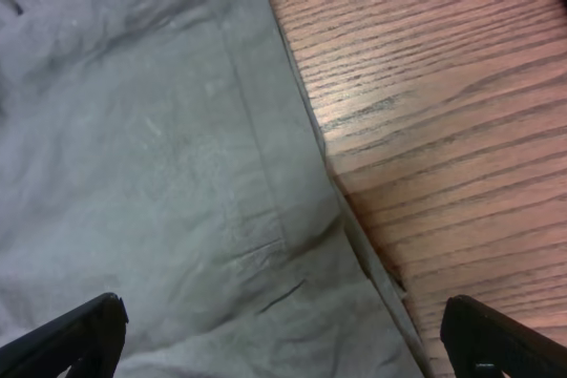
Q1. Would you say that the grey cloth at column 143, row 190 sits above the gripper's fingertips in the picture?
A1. yes

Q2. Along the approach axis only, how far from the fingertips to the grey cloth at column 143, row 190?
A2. about 10.2 cm

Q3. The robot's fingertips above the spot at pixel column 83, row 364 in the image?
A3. yes

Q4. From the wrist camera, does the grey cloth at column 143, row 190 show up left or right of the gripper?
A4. left

